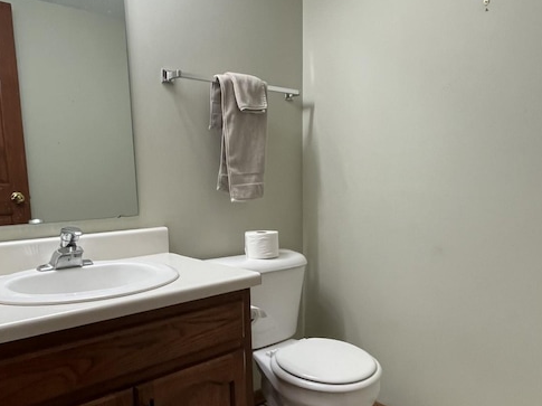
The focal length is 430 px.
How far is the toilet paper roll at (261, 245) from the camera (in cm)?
174.7
